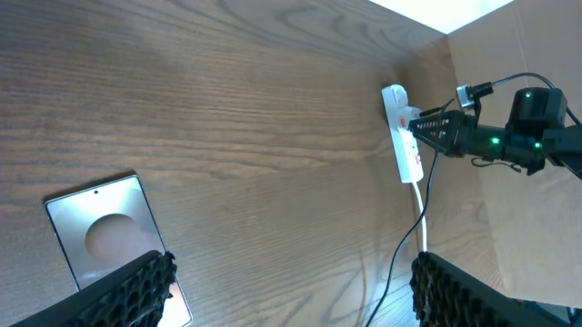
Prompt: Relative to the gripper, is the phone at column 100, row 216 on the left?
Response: Yes

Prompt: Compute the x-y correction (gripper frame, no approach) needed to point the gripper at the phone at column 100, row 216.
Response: Shift 178 millimeters to the left and 91 millimeters down.

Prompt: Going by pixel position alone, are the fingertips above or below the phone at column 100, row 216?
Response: The fingertips appear below the phone at column 100, row 216 in the photo.

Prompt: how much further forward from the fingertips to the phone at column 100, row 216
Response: 150 millimeters more.

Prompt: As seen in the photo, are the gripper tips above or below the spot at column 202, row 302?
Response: In the photo, the gripper tips are above the spot at column 202, row 302.

